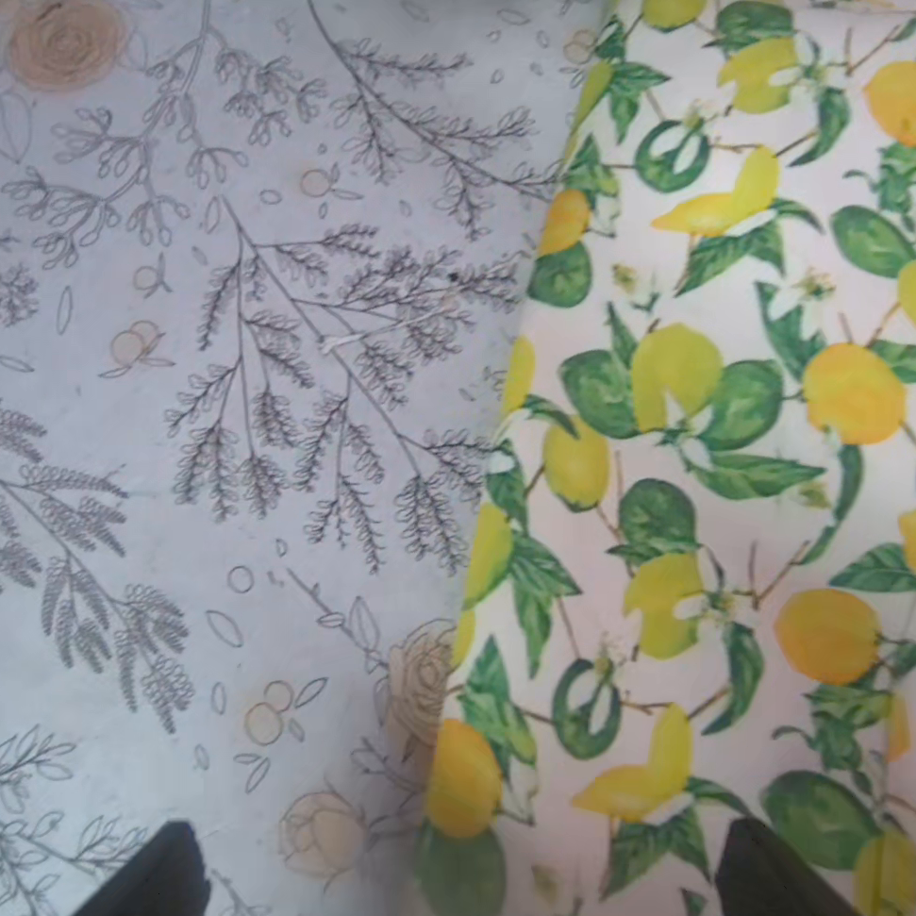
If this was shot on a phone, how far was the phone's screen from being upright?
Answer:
69 deg.
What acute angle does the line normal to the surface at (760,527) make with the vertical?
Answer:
19 deg.
